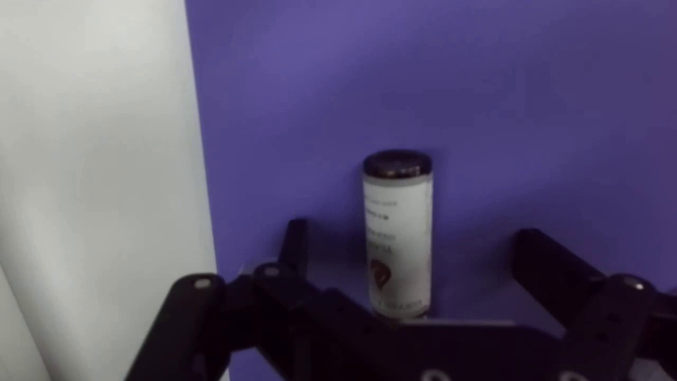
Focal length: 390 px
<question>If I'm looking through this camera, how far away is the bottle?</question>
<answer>13.3 cm.</answer>
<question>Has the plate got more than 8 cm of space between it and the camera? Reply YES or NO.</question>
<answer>Not visible.</answer>
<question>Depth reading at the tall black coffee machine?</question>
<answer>Tall black coffee machine not found.</answer>
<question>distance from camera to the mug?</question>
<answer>Mug not visible.</answer>
